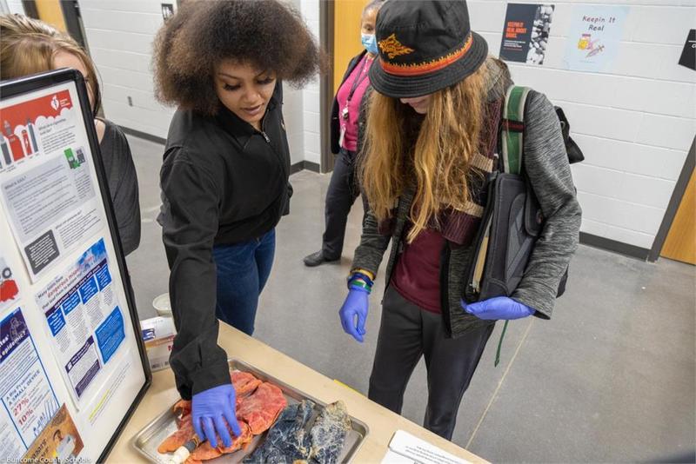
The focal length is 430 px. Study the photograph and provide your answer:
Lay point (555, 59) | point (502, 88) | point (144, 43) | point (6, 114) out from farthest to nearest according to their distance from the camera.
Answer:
1. point (144, 43)
2. point (555, 59)
3. point (502, 88)
4. point (6, 114)

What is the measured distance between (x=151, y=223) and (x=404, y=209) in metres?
2.52

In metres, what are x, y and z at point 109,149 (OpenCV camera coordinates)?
(-0.61, -0.21, 1.09)

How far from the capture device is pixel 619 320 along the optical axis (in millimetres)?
2180

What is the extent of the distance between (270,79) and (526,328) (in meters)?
1.79

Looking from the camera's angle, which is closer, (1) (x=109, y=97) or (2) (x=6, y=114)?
(2) (x=6, y=114)

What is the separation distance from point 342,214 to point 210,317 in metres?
1.65

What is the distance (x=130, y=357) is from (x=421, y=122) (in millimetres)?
761

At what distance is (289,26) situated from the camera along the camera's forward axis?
899 mm

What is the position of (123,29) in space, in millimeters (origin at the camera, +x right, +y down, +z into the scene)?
(-2087, -1885, 3992)

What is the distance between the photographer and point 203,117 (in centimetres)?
91

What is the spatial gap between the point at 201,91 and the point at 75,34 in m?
4.64

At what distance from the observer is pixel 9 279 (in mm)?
519

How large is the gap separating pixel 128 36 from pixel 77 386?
4.26 metres

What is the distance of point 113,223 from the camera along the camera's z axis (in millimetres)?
707

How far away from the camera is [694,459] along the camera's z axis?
268 mm

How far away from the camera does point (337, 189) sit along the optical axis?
93.0 inches

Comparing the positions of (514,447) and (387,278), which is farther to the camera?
(514,447)

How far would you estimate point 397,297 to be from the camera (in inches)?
44.3

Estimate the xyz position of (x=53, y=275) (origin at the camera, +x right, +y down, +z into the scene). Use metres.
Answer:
(-0.41, 0.06, 0.59)

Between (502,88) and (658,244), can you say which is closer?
(502,88)

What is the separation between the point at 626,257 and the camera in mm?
2701

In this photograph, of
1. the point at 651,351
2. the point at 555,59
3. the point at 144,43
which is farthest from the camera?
the point at 144,43
